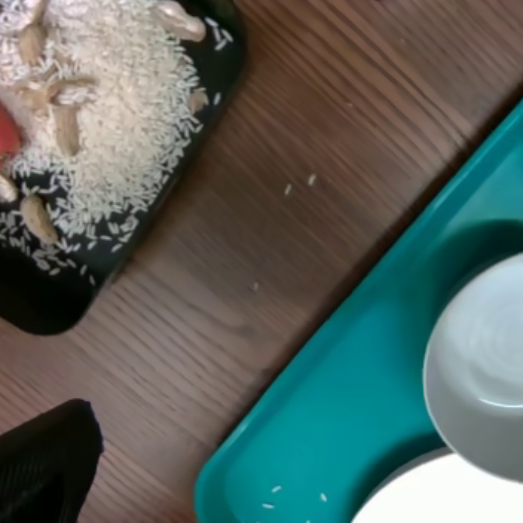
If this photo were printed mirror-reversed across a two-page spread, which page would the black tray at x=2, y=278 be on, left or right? right
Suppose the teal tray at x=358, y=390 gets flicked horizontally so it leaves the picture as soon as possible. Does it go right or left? right
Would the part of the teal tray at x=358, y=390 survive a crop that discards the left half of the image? yes
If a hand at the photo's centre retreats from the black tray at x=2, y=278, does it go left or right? right
